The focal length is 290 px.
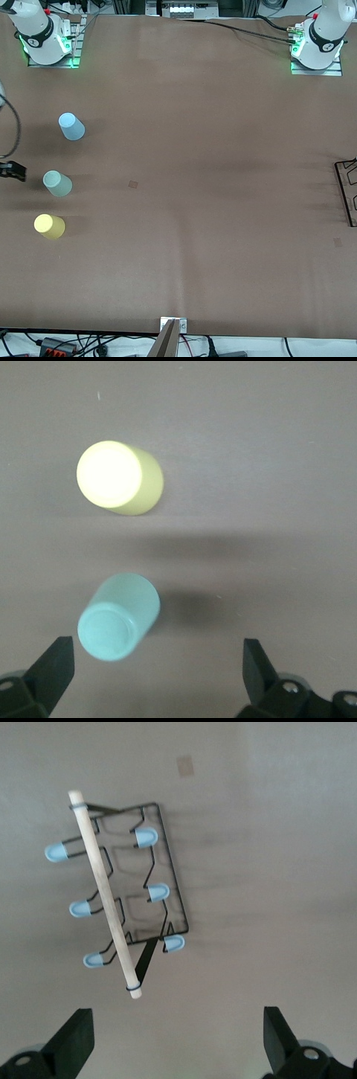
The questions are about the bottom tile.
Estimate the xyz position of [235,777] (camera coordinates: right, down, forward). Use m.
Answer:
(0.090, -0.194, 0.449)

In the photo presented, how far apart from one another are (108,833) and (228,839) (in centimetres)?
19.8

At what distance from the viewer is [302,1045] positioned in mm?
570

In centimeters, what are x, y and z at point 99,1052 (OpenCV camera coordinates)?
(-16.4, 31.7, 60.5)

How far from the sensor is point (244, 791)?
45.3 centimetres

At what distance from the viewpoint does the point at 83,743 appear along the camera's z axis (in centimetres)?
45.1

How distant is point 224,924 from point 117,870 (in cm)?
20.9

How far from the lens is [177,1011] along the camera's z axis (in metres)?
0.568

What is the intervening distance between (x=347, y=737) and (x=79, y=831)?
447 millimetres

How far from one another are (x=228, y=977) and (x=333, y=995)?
210mm

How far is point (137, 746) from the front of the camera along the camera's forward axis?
1.468 ft

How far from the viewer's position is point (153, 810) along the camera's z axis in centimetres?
47.1

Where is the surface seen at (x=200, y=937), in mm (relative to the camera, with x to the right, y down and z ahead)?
(40, 67, 523)

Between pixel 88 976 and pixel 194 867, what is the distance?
0.949 feet

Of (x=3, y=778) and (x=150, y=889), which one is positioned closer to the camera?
(x=150, y=889)

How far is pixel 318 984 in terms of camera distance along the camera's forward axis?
1.750 ft

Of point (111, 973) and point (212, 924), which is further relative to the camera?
point (111, 973)

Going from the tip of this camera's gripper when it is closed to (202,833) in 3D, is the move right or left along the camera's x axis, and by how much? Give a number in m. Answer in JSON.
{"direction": "right", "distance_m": 0.039}

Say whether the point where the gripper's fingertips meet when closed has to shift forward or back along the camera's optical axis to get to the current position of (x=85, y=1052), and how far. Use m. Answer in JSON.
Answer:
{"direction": "back", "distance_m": 0.020}

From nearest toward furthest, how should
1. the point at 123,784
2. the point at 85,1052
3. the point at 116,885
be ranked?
the point at 85,1052 < the point at 123,784 < the point at 116,885

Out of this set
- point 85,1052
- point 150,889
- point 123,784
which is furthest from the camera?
point 123,784

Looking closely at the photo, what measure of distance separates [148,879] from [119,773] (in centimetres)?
17.2

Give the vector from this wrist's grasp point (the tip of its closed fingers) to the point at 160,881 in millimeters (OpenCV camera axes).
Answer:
(-32, -97, 337)

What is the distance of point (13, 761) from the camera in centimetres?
46.6

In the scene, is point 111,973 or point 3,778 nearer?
point 3,778

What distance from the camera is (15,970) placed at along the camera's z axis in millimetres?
565

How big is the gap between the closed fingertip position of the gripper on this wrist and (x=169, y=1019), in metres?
0.446
